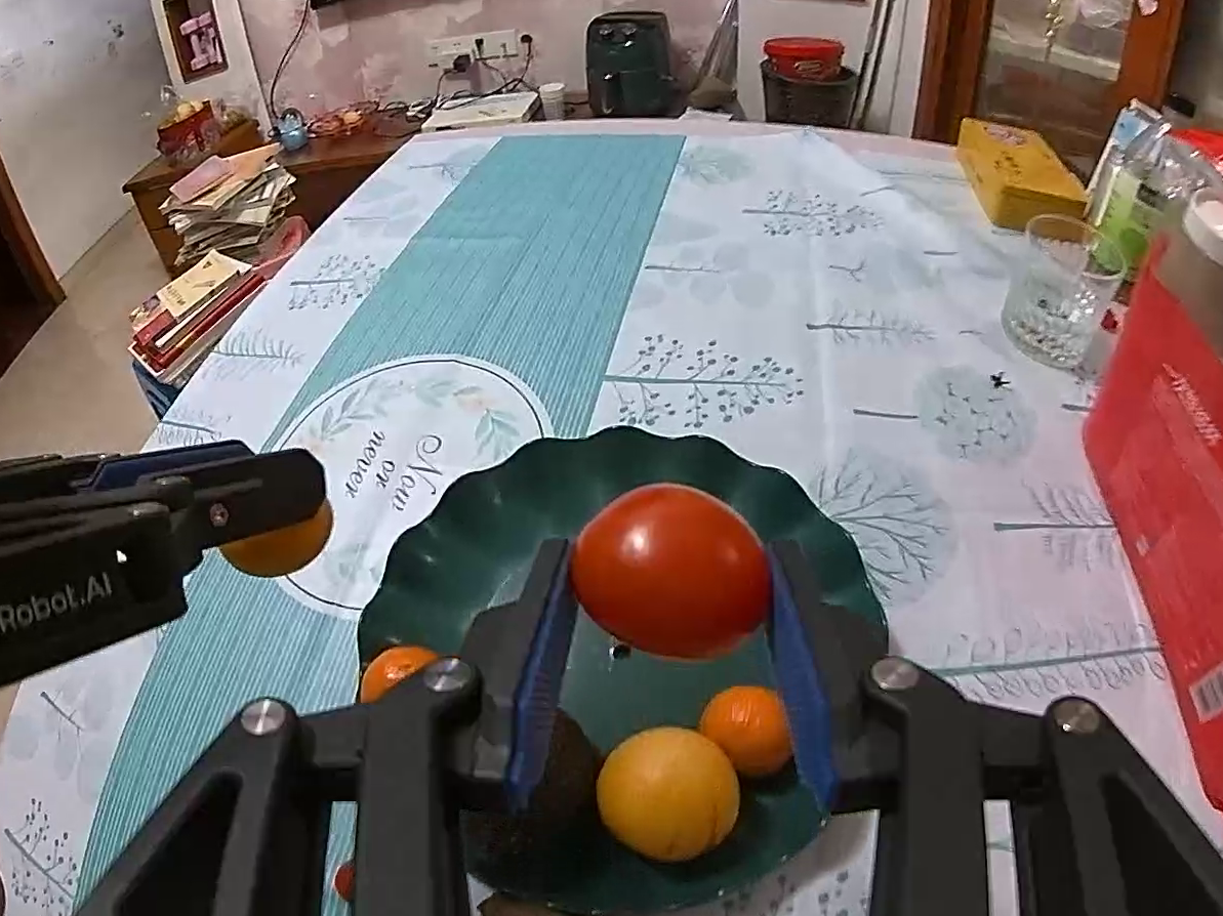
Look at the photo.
Input: Going by the photo, to move the dark green scalloped plate at [462, 563] to where the tomato at [667, 567] is, would you go right or left? Answer in JSON.
Output: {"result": "right"}
Input: Quick check: is the tomato at [667, 567] less than 0.08 metres wide? Answer in JSON.
Output: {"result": true}
Input: Suppose the tomato at [667, 567] doesn't move. Would the dark green scalloped plate at [462, 563] have to travel farther from the camera or closer to the camera to reach it? Answer in JSON.
Output: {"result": "closer"}
